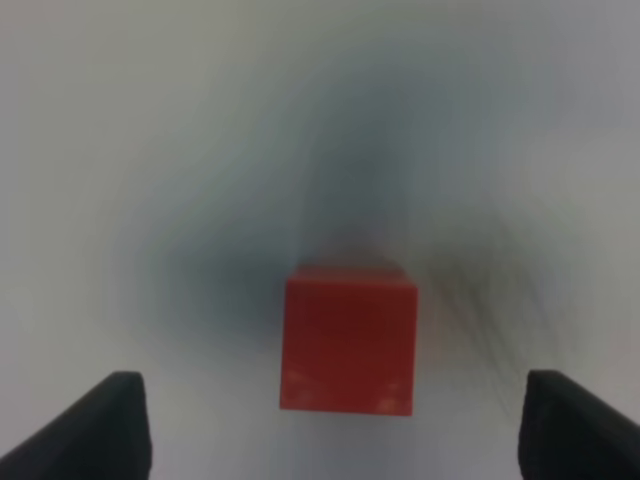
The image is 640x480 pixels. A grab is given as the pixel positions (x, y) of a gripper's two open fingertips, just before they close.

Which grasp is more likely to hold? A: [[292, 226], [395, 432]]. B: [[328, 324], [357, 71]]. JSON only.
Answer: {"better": "A", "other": "finger_hits_object"}

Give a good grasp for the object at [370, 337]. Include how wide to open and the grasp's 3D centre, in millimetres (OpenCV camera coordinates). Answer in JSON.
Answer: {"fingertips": [[258, 325], [437, 332]], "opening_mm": 62, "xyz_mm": [8, 29, 209]}

